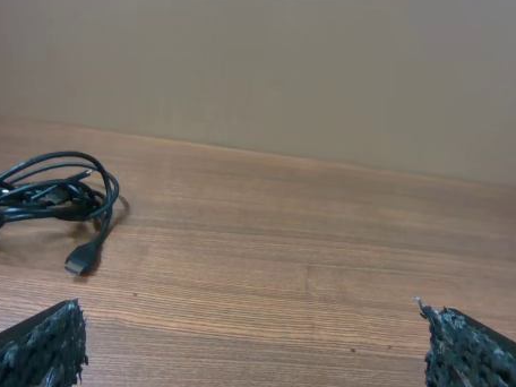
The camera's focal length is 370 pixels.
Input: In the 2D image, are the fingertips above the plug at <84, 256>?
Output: No.
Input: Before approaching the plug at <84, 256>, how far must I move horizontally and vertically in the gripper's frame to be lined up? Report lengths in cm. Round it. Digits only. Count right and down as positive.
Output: -16, 12
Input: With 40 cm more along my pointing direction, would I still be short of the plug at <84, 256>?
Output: No.
